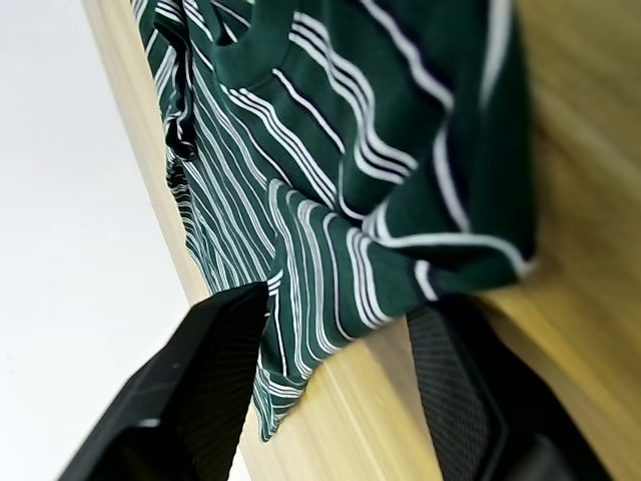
Input: Which object lies further away from the lens, point (378,378) or point (227,298)? Format: JSON
Output: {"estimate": "point (378,378)"}
Input: how far apart point (52,212) and point (563,262)
Measure in centimeters. Format: JSON
Output: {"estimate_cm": 82}
Input: I need to know: is point (563,262) nearer the camera than point (238,122) is? Format: JSON
Output: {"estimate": true}
Input: Quick one: point (52,212) or point (555,204), which is farther out from the camera? Format: JSON
Output: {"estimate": "point (52,212)"}
Input: 12 cm — is point (441,326) closer than that to the camera? Format: JSON
Output: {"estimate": true}
Input: Point (238,122) to point (227,298), how far, in centimeters? Format: JSON
Output: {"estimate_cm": 12}
